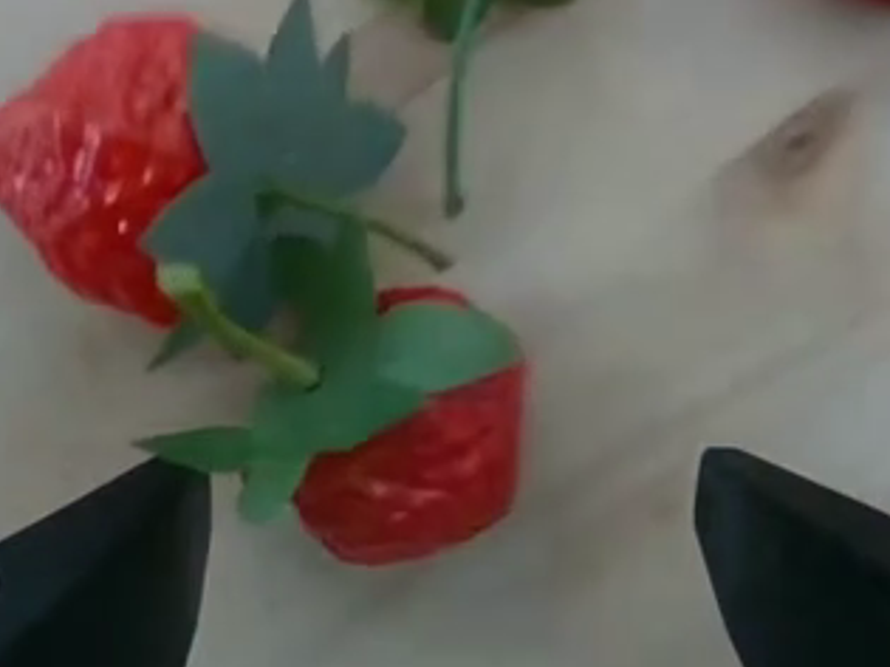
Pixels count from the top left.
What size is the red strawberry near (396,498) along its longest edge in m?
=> 0.025
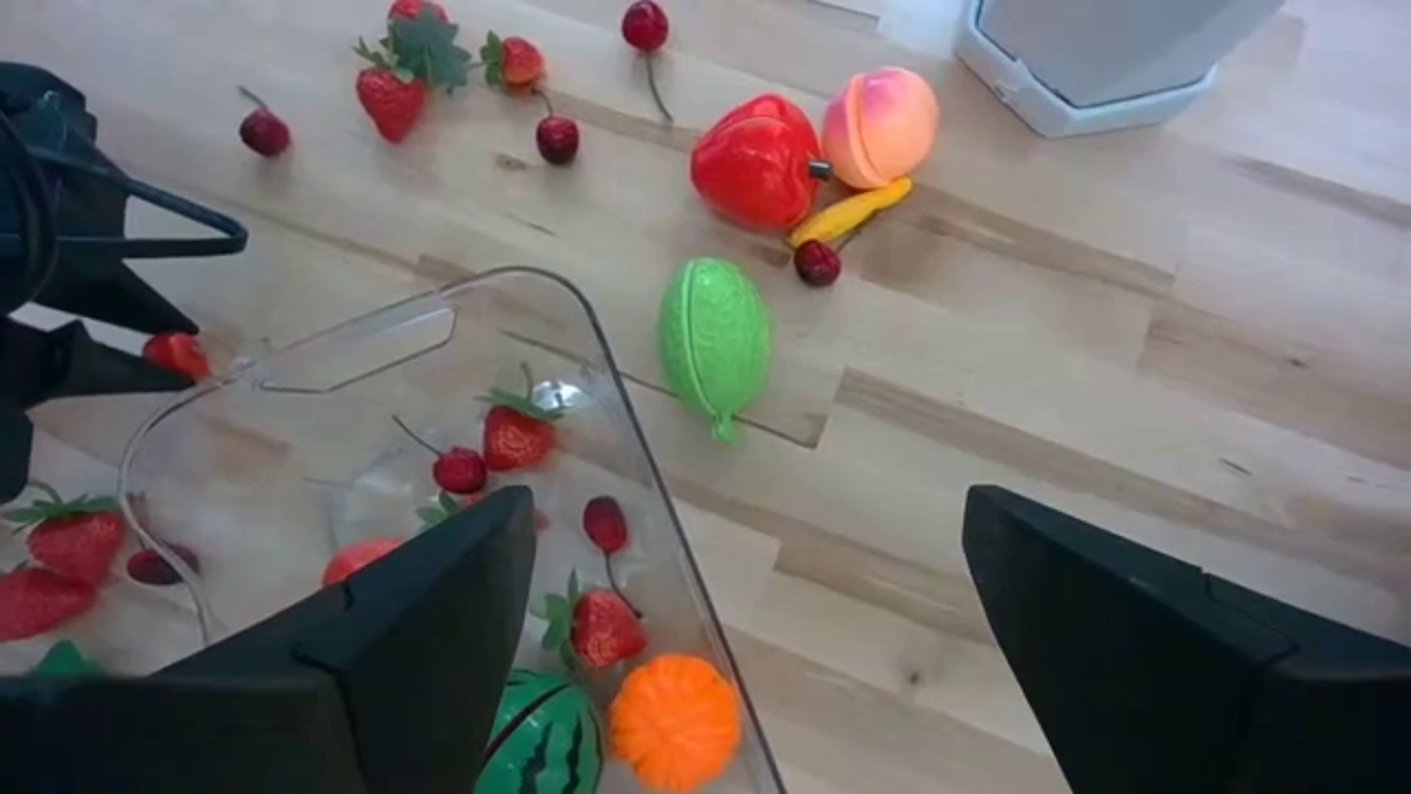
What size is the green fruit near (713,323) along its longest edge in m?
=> 0.070
